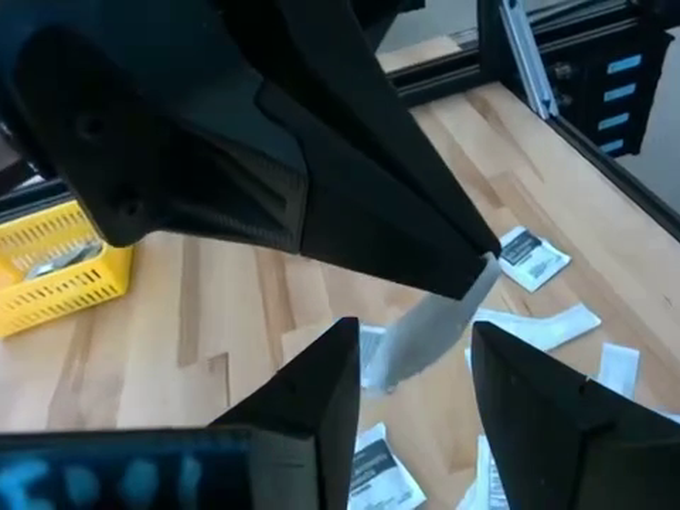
Exercise: find the lateral displacement from the fingertips to the yellow bin at (x=20, y=303). [centimetres]
Left 32.2 cm
In 3D, how far are the fingertips from the white packet at (x=533, y=261)? [centimetres]
28.0 cm
Teleop check — nudging the hand 10 cm forward, would it still be short of the yellow bin at (x=20, y=303)?
Yes
